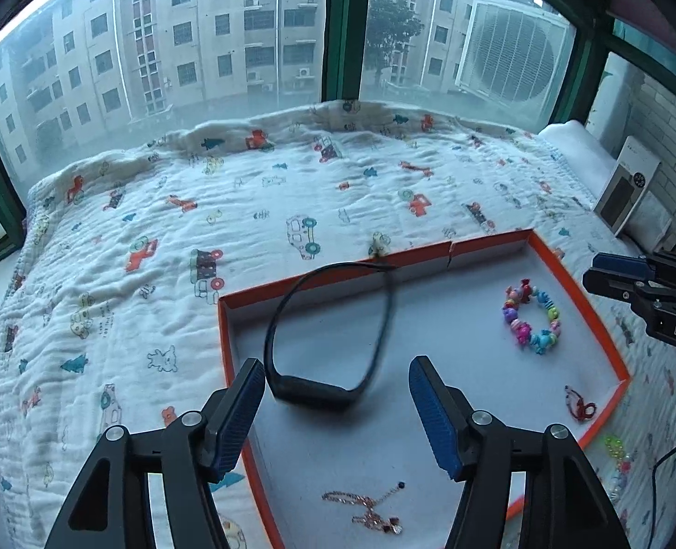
Give an estimate of the distance between the point at <359, 452> and the point at <509, 348>. Answer in cm. Roughly is fine. Tell me briefly.
14 centimetres
Checking: how far is the point at <555, 156> from my camera right now (cm)? Roughly is fine. Tell me briefly.
Maybe 44 centimetres.
how far is the point at <148, 93> from the point at <159, 440> in real life
Answer in cm. Roughly is fine. Tell me briefly.
Around 42 centimetres.
Which sits further from the lens, the point at <359, 452> or the point at <509, 348>? Answer in a sentence.
The point at <509, 348>, it's more distant.
